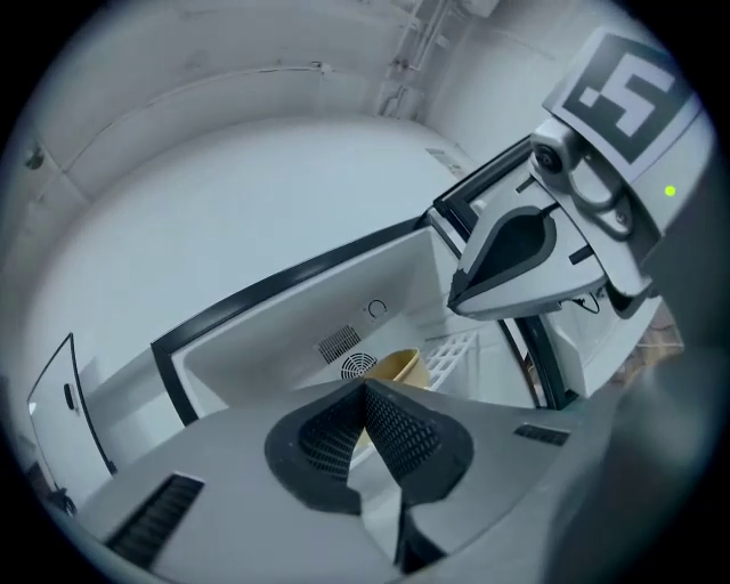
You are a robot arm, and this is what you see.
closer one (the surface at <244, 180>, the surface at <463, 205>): The surface at <463, 205>
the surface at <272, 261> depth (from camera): 69.3 cm
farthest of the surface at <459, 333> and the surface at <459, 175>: The surface at <459, 175>
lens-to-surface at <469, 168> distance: 167.3 cm
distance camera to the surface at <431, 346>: 37.7 cm
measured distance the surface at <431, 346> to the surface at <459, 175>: 193.8 cm
